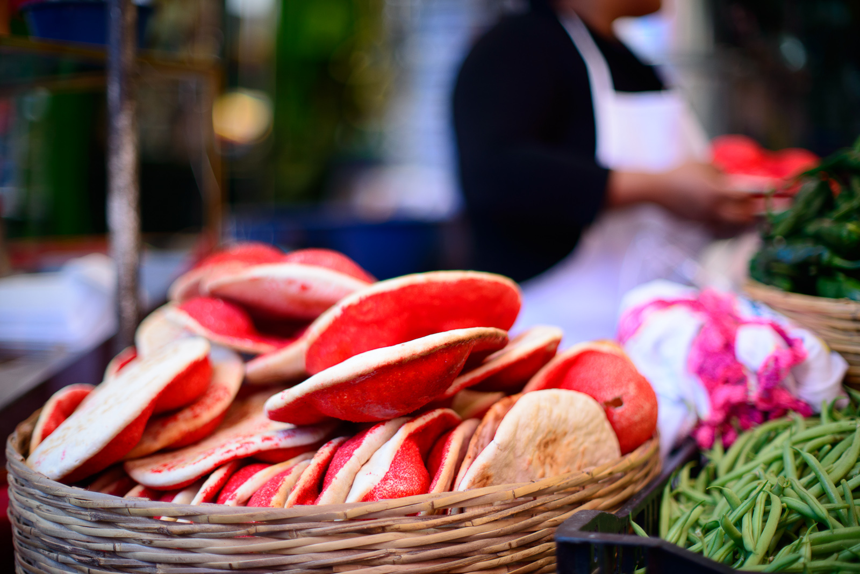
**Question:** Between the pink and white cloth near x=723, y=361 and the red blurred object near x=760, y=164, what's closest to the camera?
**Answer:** the pink and white cloth

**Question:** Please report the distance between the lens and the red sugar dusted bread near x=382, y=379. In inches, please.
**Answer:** 18.6 in

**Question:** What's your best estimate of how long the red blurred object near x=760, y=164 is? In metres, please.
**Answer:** 0.148 m

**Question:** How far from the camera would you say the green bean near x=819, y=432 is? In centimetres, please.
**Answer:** 54.9 cm

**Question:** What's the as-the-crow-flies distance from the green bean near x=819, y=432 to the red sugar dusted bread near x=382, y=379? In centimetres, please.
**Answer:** 32.2 cm

